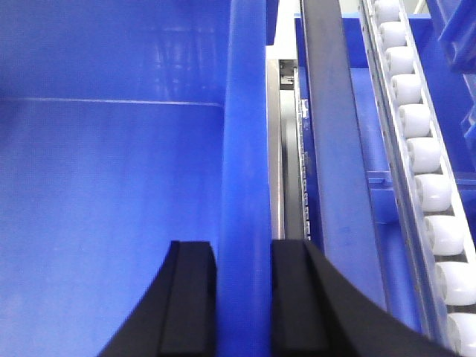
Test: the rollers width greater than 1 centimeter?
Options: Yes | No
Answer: Yes
